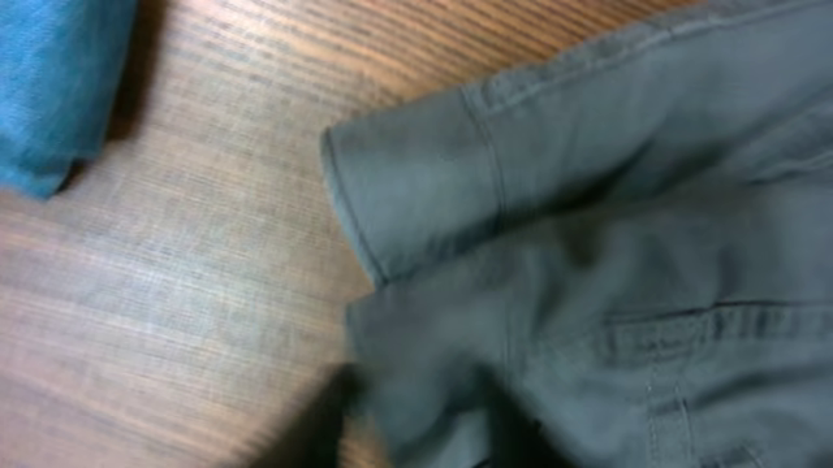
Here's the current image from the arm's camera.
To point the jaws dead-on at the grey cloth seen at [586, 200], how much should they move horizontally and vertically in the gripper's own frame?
right by 5.3 cm, then up by 2.4 cm

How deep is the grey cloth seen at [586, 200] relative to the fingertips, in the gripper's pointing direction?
about 5.2 cm

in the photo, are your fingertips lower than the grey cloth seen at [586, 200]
yes

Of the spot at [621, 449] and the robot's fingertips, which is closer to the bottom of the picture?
the spot at [621, 449]

